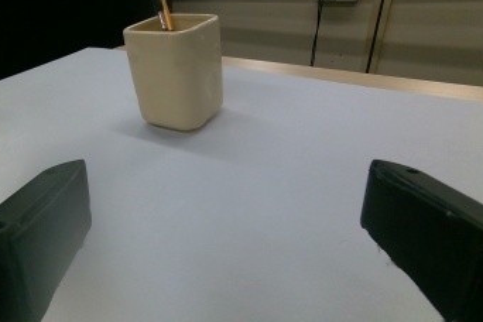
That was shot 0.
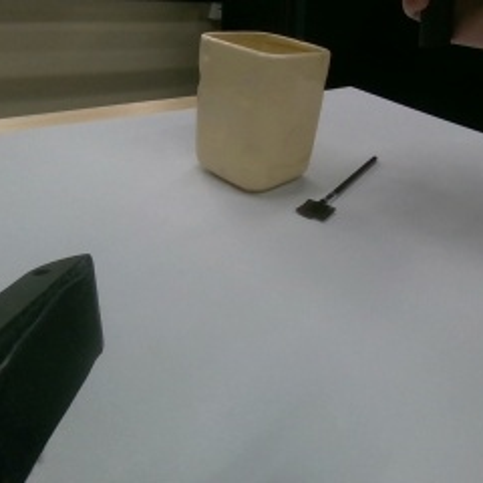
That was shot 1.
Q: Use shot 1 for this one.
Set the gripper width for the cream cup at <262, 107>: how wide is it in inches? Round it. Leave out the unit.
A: 4
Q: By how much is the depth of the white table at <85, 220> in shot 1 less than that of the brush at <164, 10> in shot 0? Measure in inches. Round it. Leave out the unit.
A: 2
